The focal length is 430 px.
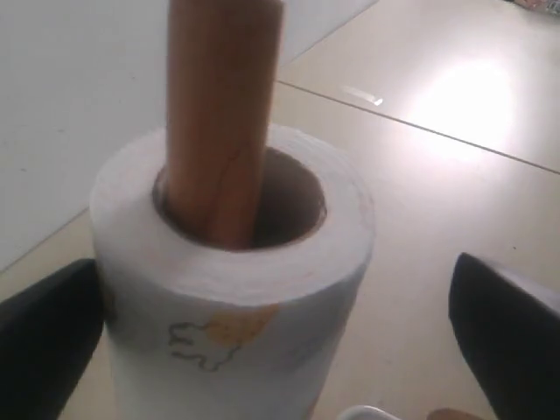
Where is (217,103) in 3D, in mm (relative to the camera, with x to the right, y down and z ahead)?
(-12, -17, 83)

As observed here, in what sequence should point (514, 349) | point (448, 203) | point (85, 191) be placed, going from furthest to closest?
point (448, 203) → point (85, 191) → point (514, 349)

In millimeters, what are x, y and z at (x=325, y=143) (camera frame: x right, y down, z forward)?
(72, -72, 651)

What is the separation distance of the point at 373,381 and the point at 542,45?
1160 mm

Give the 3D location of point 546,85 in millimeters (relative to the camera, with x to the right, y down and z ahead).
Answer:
(579, -227, 940)

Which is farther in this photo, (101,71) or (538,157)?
(538,157)

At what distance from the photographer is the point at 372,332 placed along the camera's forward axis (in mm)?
399

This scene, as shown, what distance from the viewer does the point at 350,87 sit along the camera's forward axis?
0.82 meters

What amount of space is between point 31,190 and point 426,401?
1.264 ft

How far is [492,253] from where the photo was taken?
0.50m

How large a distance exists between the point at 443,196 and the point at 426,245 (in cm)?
11.0

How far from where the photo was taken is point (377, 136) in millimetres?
683

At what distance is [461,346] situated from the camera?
0.12m

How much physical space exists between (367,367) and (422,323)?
0.258ft

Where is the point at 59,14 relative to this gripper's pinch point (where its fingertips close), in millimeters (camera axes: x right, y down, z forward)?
(-176, -172, 227)

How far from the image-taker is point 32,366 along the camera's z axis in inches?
3.47

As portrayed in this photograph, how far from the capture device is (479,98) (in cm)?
84.4

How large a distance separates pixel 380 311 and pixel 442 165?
0.30m

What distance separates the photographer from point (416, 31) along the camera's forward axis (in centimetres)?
114.3

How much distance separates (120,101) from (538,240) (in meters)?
0.51

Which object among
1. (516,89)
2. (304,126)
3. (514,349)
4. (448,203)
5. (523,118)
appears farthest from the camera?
(516,89)

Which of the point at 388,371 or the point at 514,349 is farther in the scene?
the point at 388,371

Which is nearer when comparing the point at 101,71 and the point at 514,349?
the point at 514,349

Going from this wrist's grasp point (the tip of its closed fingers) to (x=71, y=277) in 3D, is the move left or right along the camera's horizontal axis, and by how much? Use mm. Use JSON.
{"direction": "left", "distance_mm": 50}

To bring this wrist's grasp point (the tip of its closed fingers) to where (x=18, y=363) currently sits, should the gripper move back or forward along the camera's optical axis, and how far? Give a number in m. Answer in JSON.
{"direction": "back", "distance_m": 0.036}

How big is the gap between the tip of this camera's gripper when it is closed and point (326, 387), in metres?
0.27

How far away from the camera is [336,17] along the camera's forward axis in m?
1.03
